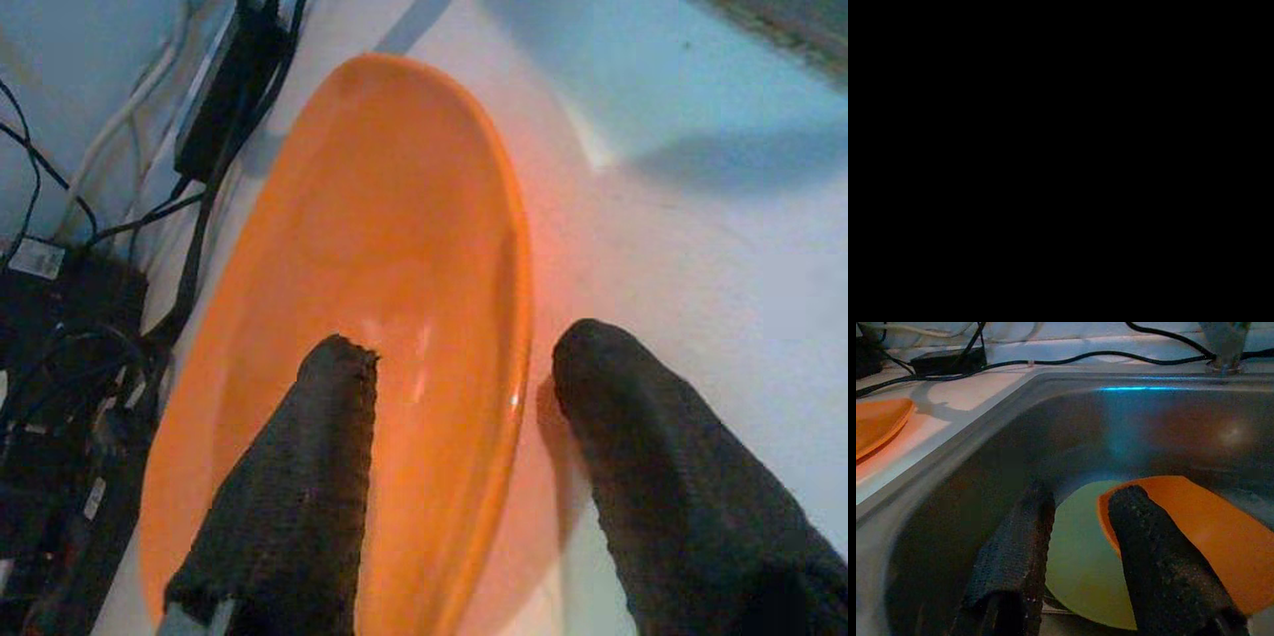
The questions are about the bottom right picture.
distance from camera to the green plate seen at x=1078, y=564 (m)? 0.309 metres.
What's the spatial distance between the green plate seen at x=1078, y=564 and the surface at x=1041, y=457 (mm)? 144 millimetres.
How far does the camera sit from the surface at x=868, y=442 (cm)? 26.9 centimetres.
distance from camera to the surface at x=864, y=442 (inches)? 10.7 inches.
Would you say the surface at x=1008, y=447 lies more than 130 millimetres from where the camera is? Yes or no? Yes.
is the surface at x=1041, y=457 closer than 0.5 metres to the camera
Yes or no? Yes.
